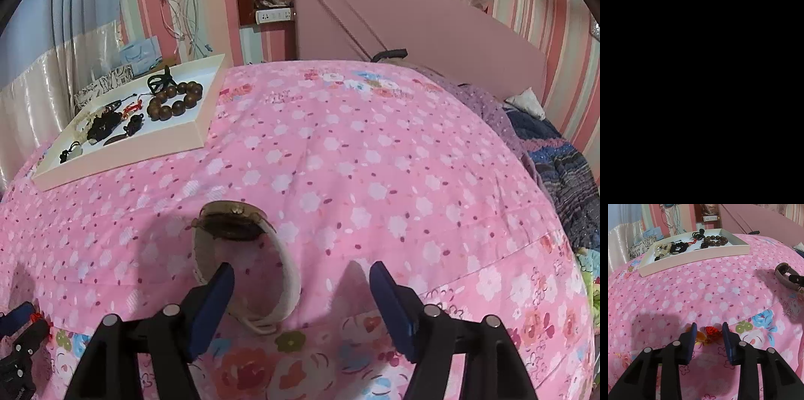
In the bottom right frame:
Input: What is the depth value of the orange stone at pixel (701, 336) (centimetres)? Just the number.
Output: 12.4
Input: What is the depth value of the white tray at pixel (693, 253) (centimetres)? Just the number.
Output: 22.3
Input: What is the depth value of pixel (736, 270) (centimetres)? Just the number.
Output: 20.9
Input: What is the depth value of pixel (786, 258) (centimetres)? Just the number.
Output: 23.8
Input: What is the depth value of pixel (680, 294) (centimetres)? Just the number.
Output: 17.6
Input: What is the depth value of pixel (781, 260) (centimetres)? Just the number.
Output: 22.9
